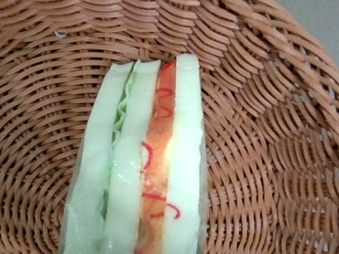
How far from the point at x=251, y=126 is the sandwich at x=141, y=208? 4.1 in
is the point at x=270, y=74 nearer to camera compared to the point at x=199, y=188 Nope
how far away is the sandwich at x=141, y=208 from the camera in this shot 4.9 in
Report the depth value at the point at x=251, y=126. 8.1 in
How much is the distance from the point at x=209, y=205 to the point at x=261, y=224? 1.4 in
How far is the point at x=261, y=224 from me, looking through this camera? 8.3 in
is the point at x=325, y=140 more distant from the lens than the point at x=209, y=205 Nope
